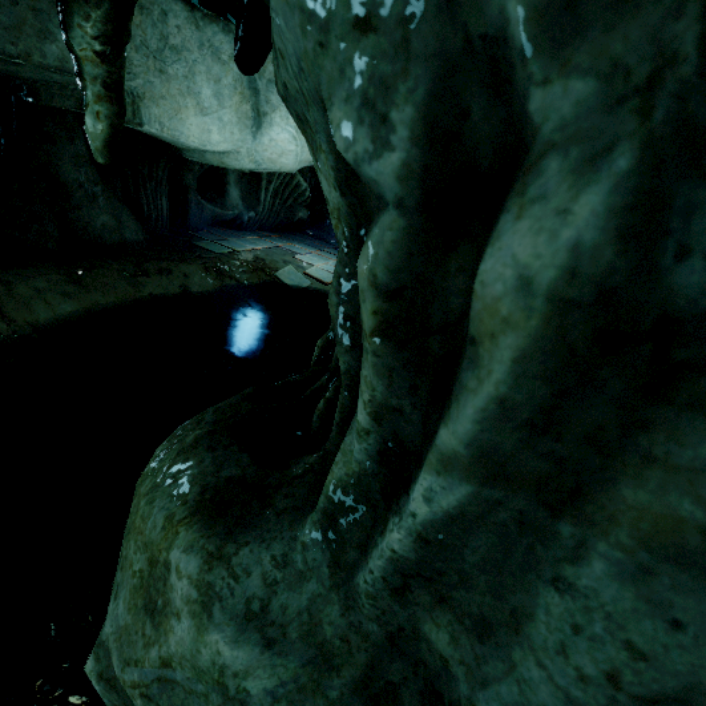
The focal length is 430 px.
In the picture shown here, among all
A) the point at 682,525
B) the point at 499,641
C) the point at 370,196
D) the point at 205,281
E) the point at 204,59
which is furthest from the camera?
the point at 205,281

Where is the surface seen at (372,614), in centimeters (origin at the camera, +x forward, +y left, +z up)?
(103, -5, -63)

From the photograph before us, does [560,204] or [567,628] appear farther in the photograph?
[567,628]

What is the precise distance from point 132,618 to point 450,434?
1.24m

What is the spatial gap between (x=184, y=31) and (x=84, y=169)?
4.25 m

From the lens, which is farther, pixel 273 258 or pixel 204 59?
pixel 273 258

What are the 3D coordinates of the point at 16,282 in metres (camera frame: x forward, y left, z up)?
(6.27, 4.75, 1.01)

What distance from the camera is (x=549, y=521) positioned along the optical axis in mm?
685

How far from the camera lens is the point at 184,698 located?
119 centimetres

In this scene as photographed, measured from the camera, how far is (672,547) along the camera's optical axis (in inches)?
21.6

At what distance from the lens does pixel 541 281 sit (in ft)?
1.71

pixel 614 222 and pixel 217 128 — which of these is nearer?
pixel 614 222

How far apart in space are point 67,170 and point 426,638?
375 inches

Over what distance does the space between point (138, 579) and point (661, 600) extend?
139 centimetres

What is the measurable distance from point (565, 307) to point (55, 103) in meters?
6.92

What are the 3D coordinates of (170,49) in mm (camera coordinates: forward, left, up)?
(5258, 2205, 3703)

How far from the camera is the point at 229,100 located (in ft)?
19.8

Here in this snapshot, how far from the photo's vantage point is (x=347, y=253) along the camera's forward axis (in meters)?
1.14

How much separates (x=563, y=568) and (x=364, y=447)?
0.49 metres

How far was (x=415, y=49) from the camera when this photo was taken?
0.63 meters

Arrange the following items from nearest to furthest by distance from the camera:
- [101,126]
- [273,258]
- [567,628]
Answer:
[567,628] < [101,126] < [273,258]

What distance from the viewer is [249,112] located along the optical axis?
248 inches

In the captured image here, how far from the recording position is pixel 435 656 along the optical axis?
37.1 inches
